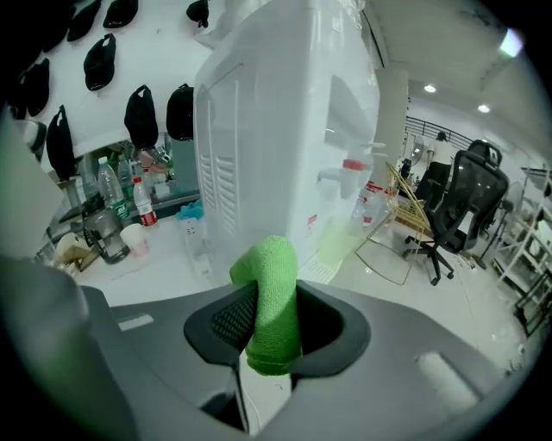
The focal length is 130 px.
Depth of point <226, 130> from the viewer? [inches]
4.9 in.
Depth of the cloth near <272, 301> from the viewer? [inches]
3.5 in.
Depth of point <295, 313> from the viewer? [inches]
3.6 in.
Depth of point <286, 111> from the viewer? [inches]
2.8 in.
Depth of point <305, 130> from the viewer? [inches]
2.9 in.
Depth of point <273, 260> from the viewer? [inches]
3.9 in.
